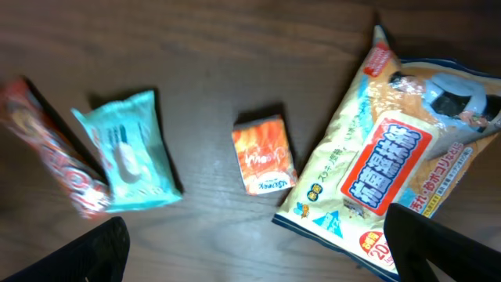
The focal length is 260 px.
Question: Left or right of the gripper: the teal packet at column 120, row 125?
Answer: Left

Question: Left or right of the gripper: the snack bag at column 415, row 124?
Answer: Right

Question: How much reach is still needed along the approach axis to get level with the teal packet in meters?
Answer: About 0.163m

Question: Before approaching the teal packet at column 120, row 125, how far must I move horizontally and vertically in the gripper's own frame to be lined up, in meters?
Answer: Left by 0.128m, then down by 0.021m

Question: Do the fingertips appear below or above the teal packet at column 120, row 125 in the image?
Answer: Below

